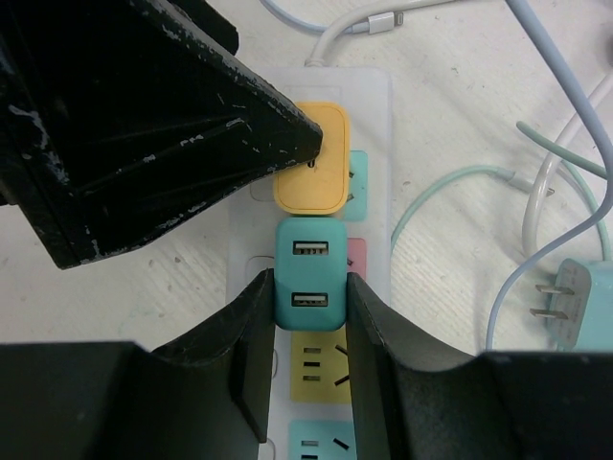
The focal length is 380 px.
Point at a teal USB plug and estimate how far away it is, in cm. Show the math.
Location: (311, 243)
Opposite edges: (308, 329), (312, 216)
Size in pixels = sqrt((312 - 308)**2 + (329 - 216)**2) = 113 px
Physical size ~ 3.9 cm
Distance = focal length * physical size / size in pixels = 380 * 3.9 / 113 = 13.1 cm
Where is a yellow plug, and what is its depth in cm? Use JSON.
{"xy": [313, 187], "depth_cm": 13.5}
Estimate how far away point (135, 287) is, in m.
0.21
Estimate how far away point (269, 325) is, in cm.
9.2
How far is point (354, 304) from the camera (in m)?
0.11
